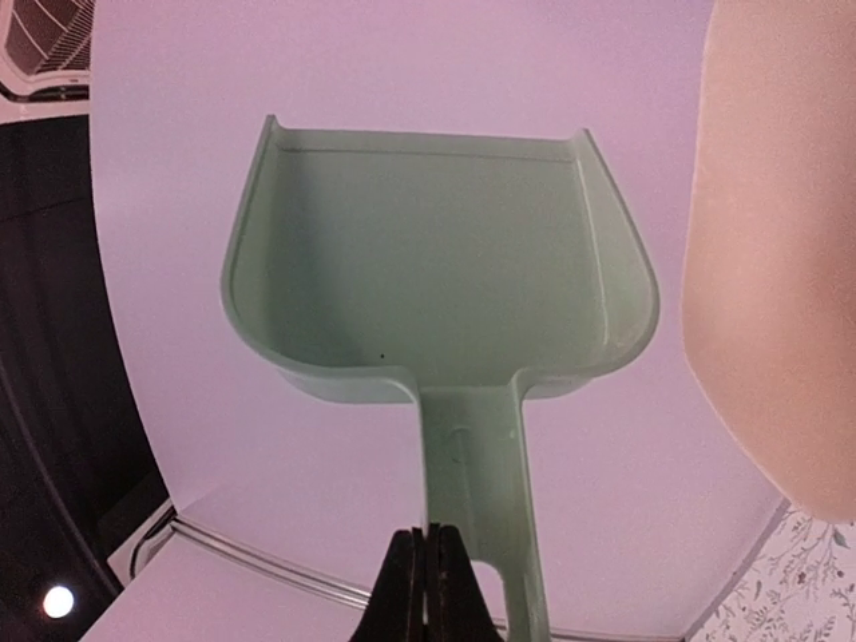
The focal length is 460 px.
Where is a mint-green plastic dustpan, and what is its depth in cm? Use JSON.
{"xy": [456, 274], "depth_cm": 16.2}
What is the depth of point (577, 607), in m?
0.557
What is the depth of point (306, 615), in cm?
63.3
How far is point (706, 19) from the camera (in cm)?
27.6
